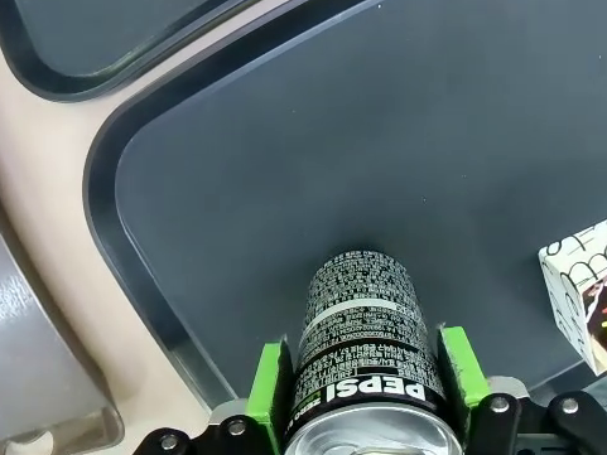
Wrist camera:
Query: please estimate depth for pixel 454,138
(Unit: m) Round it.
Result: Maybe 0.21 metres.
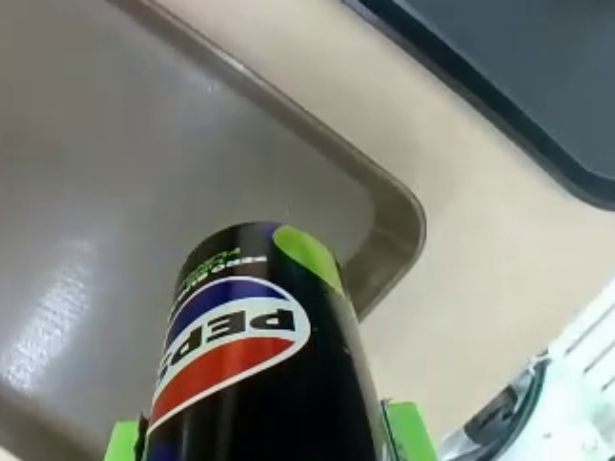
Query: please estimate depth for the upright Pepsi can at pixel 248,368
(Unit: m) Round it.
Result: Maybe 0.12 metres.
